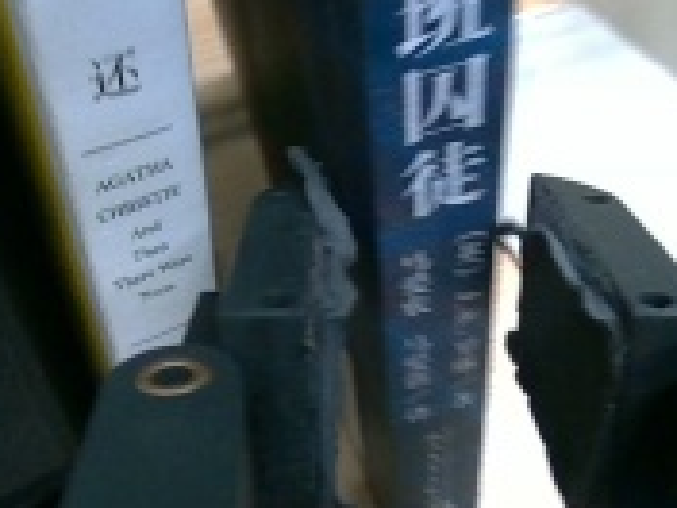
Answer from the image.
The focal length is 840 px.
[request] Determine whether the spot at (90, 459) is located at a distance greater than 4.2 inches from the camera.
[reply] no
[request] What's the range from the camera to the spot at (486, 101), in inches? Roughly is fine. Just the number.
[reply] 3
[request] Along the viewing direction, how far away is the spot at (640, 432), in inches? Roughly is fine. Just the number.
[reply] 3
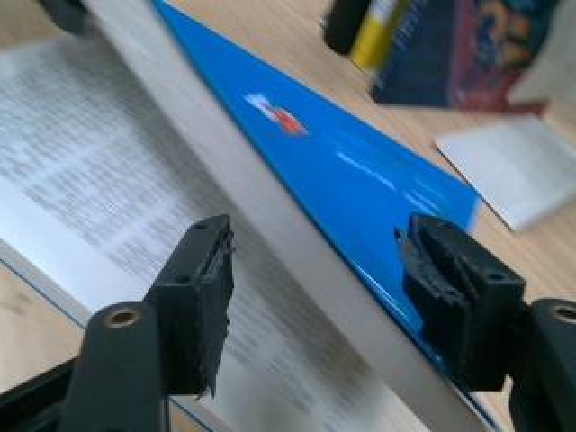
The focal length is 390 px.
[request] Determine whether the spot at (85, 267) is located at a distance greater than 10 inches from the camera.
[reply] no
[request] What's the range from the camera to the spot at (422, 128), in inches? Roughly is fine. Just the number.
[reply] 11
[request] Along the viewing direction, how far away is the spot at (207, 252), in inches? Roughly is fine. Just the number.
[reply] 3
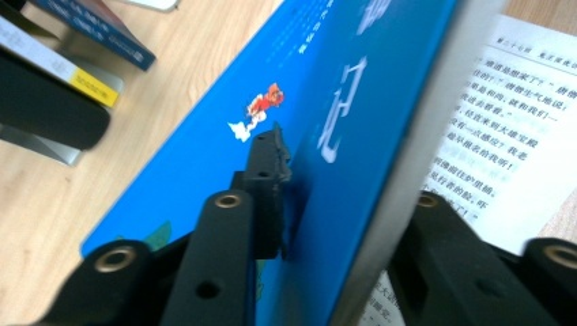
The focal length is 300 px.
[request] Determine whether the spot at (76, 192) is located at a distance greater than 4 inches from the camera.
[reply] yes
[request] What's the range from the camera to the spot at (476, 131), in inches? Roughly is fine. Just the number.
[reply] 6
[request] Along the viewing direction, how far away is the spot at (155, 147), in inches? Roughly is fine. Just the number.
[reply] 9
